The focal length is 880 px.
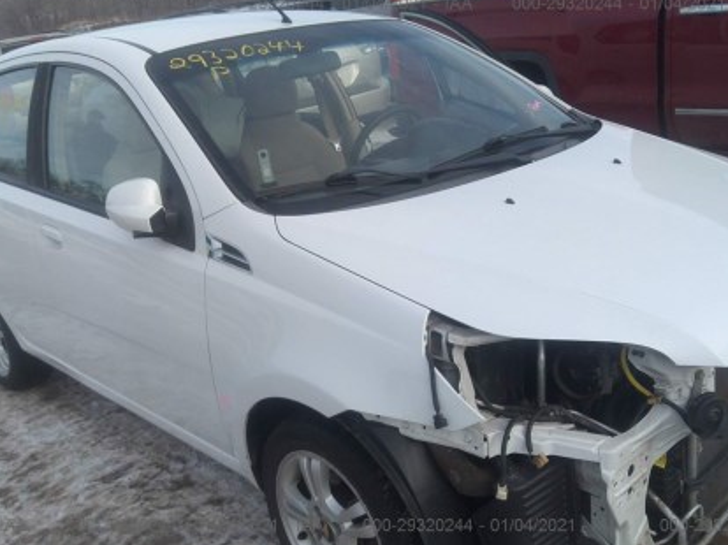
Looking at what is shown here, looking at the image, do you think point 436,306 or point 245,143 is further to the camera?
point 245,143

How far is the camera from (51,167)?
3.71 meters

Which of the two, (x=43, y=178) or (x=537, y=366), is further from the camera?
(x=43, y=178)

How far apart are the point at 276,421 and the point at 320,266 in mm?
585

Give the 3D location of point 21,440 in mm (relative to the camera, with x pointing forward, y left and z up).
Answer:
(4377, 1720, -845)

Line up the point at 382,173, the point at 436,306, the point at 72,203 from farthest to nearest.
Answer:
the point at 72,203 → the point at 382,173 → the point at 436,306

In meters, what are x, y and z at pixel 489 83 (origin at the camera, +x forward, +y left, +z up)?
(3.71, -0.52, 0.78)

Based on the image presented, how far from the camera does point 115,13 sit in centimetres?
4577

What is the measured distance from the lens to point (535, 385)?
94.2 inches

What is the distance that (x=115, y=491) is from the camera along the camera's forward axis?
3758 mm

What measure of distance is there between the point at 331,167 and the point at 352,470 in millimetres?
1089

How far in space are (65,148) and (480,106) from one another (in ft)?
5.57

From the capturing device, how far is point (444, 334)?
2199 millimetres

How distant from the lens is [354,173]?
9.69ft

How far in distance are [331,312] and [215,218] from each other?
61 centimetres

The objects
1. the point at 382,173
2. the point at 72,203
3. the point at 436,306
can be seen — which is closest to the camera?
the point at 436,306

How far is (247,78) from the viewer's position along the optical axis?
128 inches

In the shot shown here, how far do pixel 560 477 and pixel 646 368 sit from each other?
35cm

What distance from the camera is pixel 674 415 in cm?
220

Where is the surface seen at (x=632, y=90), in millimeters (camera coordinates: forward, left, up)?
(5560, -1667, 1129)

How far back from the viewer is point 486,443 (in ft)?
7.09

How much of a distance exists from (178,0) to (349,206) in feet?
101

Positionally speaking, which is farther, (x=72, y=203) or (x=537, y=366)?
(x=72, y=203)
